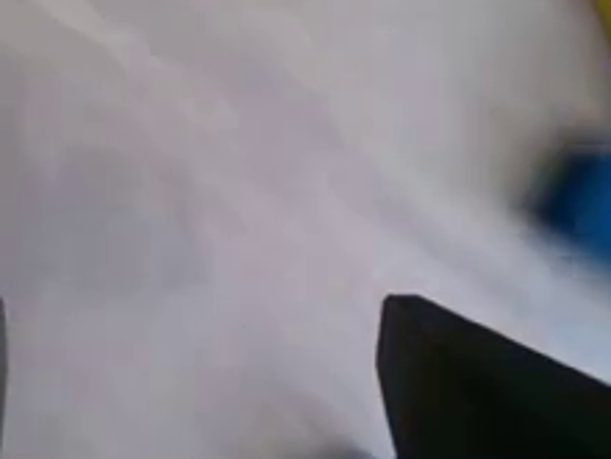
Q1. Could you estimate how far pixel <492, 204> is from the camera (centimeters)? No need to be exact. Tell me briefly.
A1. The z-distance from the camera to pixel <492, 204> is 22 centimeters.

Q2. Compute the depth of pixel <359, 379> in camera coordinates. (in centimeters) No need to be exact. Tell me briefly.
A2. The depth of pixel <359, 379> is 21 centimeters.

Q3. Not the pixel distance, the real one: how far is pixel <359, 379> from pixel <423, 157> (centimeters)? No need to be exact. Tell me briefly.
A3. Going straight from pixel <359, 379> to pixel <423, 157> covers 5 centimeters.

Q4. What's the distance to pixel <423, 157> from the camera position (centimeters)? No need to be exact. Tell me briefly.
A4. From where the picture was taken, pixel <423, 157> is about 21 centimeters away.

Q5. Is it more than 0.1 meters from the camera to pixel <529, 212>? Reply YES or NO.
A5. YES

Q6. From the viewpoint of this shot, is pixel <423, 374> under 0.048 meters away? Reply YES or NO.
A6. NO

